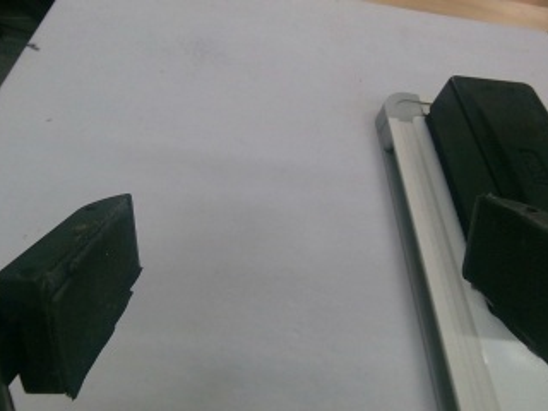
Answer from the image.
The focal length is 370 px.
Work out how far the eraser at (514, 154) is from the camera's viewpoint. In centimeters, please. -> ~17.4 centimeters.
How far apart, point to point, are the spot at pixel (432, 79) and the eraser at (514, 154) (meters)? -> ~0.117 meters.
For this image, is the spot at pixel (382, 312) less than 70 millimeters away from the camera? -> No.
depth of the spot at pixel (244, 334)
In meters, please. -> ~0.145 meters.
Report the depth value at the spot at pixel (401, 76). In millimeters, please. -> ~265 millimeters.
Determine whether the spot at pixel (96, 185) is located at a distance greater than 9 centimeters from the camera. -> Yes.
